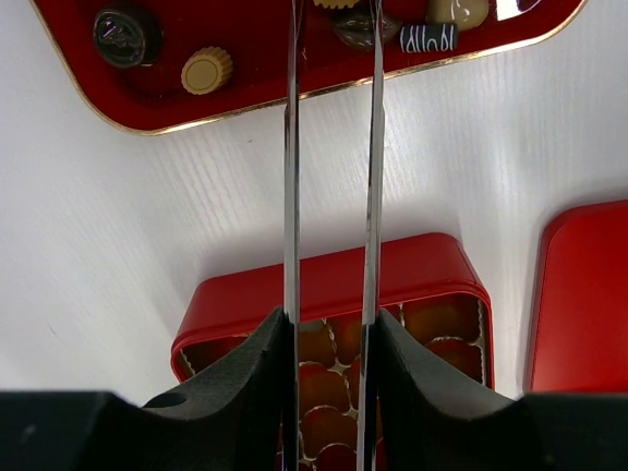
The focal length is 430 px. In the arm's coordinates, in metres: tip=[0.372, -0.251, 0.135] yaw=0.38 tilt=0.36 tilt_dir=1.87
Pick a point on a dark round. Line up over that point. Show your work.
Dark round: pixel (127, 32)
Going straight down, the gripper lands at: (325, 194)
Offset right in the picture ≈ -0.088 m
Offset up in the picture ≈ 0.086 m
Picture right, in the arm's axes = (cos(yaw), sin(yaw)) = (cos(0.38), sin(0.38)) = (0.929, 0.371)
Picture up, in the arm's axes = (-sin(yaw), cos(yaw)) = (-0.371, 0.929)
Move = offset right · picture right + offset up · picture up = -0.088 · (0.929, 0.371) + 0.086 · (-0.371, 0.929) = (-0.114, 0.047) m
Goal = tip + move = (0.372, -0.251) + (-0.114, 0.047) = (0.258, -0.204) m
Length of the move = √((-0.114)² + 0.047²) = 0.123 m
Lined up before moving (within 0.02 m)? 0.123 ≥ 0.02, so no
